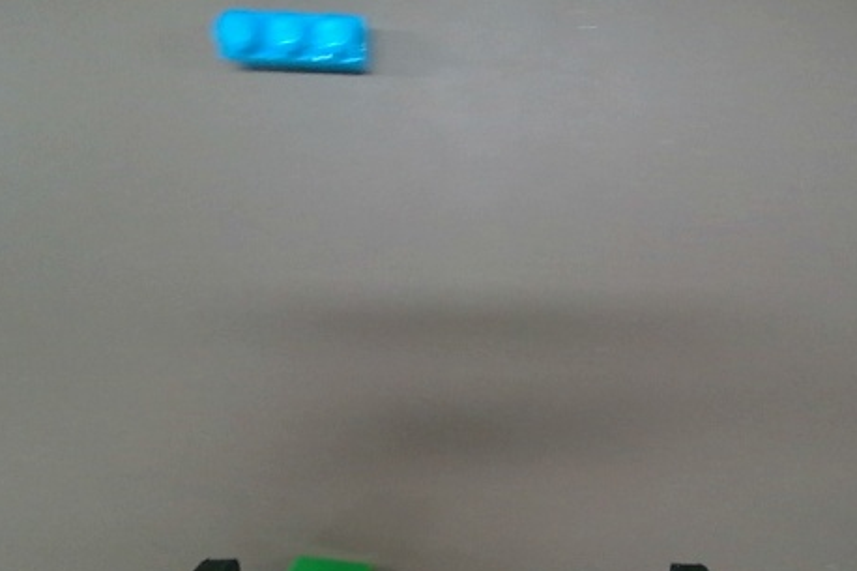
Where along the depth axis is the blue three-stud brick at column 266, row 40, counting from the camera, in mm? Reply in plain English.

The distance between the lens and the blue three-stud brick at column 266, row 40 is 491 mm.

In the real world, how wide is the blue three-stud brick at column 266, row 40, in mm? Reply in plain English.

The real-world width of the blue three-stud brick at column 266, row 40 is close to 37 mm.

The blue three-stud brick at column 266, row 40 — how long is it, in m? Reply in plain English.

Measured along its longest side, the blue three-stud brick at column 266, row 40 is about 0.100 m.

